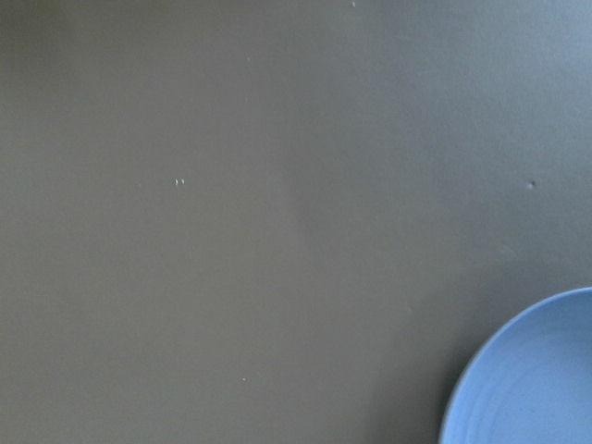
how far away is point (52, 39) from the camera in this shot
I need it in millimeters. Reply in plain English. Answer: In camera coordinates, point (52, 39) has a depth of 275 millimeters.
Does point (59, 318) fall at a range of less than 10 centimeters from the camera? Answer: no
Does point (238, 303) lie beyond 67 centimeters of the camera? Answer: no
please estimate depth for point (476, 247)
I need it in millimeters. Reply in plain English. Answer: Seen from the camera, point (476, 247) lies at a depth of 289 millimeters.
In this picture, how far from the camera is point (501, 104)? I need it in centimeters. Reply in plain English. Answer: Point (501, 104) lies at roughly 30.3 centimeters from the camera.
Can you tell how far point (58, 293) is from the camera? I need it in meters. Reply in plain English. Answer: Seen from the camera, point (58, 293) lies at a depth of 0.258 meters.
